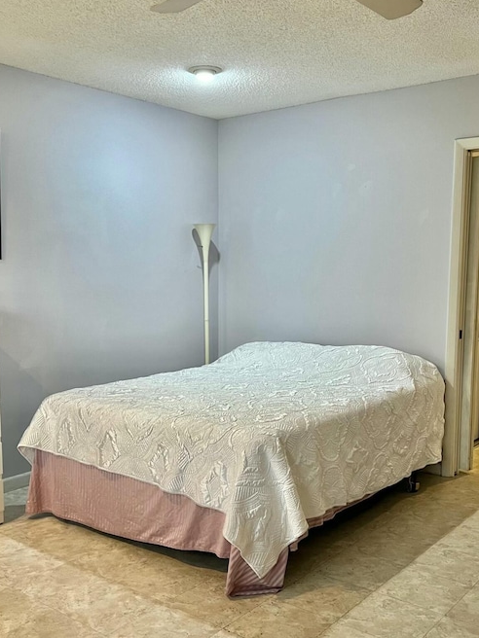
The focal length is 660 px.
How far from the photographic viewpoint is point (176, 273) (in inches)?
194

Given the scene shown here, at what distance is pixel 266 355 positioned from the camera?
4526 mm

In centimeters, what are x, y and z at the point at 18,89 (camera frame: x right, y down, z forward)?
(-126, -130, 380)

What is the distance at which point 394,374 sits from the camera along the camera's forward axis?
12.7ft

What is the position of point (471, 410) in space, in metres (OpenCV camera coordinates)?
(1.49, 0.59, 4.23)

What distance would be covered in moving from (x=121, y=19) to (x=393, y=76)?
5.65 ft

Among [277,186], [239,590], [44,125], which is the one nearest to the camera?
[239,590]

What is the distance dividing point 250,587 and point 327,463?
0.63 metres

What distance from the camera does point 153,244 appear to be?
4724 mm

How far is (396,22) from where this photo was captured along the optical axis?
3122 millimetres

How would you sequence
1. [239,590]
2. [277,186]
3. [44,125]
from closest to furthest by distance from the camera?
[239,590] → [44,125] → [277,186]

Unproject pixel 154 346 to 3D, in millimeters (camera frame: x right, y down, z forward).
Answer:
(-615, 201, 4780)

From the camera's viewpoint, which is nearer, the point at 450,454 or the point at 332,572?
the point at 332,572

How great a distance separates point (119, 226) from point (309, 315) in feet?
4.83

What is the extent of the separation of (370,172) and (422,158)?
0.36 meters

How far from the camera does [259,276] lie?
5.03 m

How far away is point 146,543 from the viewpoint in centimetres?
314

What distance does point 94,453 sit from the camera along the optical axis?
3186 mm

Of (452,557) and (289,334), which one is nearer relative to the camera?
(452,557)

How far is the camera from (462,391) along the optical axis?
4.25 metres

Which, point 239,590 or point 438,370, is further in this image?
point 438,370

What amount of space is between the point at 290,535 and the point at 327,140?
2920mm

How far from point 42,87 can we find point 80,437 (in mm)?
2094
